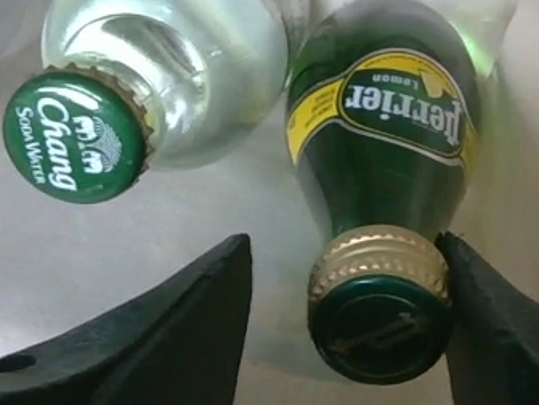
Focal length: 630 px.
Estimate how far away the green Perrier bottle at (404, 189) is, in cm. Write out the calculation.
Physical span ≈ 4.2 cm
Edges: (303, 189), (464, 189)
Span in pixels = 464 - 303 = 161 px
Depth = focal length × physical span / span in pixels = 630 × 4.2 / 161 = 16.4 cm
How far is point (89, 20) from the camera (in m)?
0.14
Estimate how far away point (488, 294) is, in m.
0.10
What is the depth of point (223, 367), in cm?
12.0
